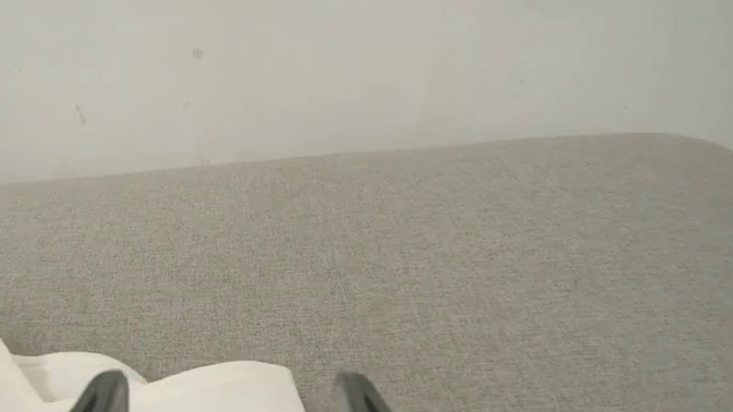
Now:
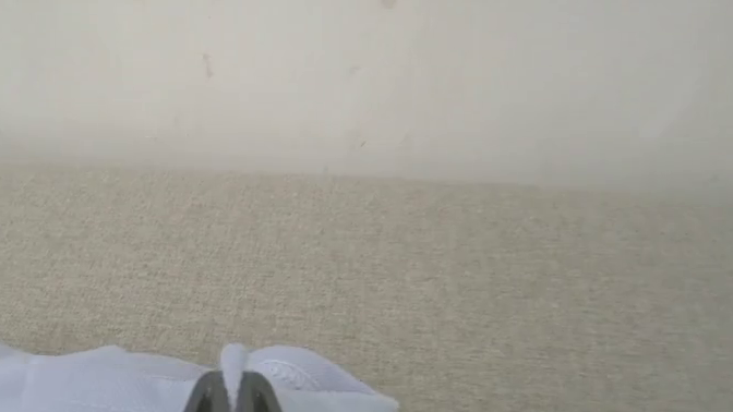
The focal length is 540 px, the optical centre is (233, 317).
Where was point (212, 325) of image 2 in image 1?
[80, 240]
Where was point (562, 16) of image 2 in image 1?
[315, 49]
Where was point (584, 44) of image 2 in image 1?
[336, 66]
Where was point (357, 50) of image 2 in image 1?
[185, 90]
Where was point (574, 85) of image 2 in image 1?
[341, 96]
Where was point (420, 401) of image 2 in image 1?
[218, 254]
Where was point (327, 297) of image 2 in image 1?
[161, 217]
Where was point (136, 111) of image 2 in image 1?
[31, 157]
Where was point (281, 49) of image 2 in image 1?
[132, 95]
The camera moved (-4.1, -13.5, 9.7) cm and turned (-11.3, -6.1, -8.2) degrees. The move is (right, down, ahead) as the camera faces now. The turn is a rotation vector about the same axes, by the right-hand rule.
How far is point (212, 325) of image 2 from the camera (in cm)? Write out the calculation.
In image 1: (80, 240)
Lens distortion: small
Without the rotation = (80, 240) rotated by (11.3, 6.1, 8.2) degrees = (155, 112)
Disparity in y = 112 - 325 = -213 px
Pixels from centre = 112 - 317 = -205 px
Depth = (focal length * move down - pixels from centre * move ahead) / disparity = (540 * (-13.5) - (-205) * 9.7) / (-213) = (-7290 - (-1988.5)) / (-213) = -5301.5 / (-213) = 24.9 cm
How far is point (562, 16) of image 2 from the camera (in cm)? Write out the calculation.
In image 1: (315, 49)
Lens distortion: too large to triangulate
Estimated depth ~ 33.6 cm
